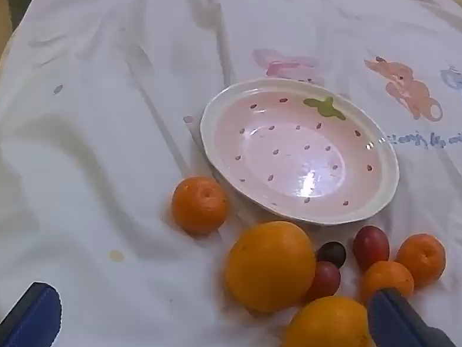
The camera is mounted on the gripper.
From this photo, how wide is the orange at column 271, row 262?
Maybe 0.062 m.

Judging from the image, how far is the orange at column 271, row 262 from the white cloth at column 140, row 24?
Estimated: 0.373 m.

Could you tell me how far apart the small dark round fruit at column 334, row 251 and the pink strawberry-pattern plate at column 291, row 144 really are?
Best guess: 0.134 m.

